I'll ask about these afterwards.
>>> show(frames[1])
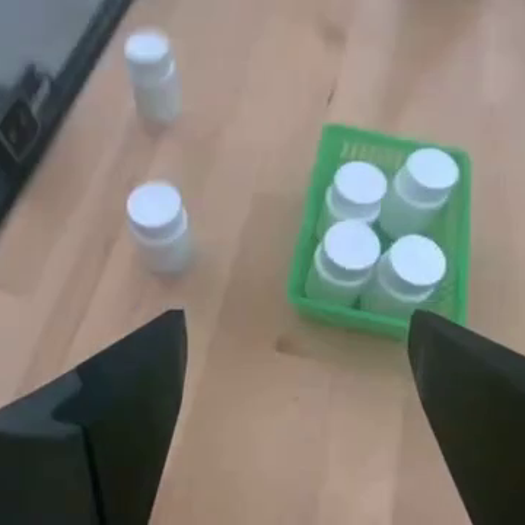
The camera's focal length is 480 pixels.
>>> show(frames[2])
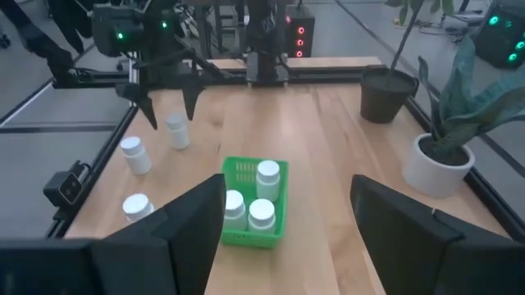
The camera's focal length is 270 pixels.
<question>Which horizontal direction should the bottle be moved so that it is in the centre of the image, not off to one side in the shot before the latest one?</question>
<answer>left</answer>
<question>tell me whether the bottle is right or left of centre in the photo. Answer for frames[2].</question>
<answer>left</answer>
